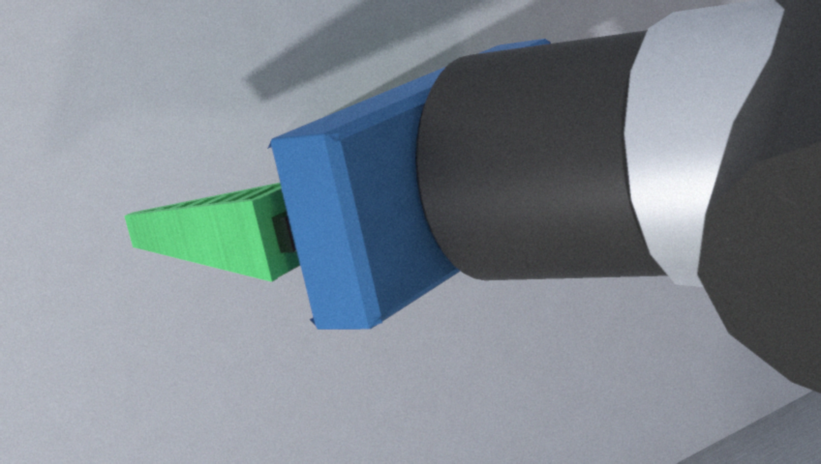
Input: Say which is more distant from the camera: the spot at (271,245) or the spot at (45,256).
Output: The spot at (45,256)
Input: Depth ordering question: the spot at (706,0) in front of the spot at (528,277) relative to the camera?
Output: No
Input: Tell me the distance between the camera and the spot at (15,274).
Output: 53.1 cm
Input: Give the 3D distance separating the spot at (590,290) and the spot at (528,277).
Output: 24.5 cm
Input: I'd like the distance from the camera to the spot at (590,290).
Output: 65.5 cm
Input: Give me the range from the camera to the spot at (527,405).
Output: 68.8 cm
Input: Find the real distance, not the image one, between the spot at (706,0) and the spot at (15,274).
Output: 30.2 cm
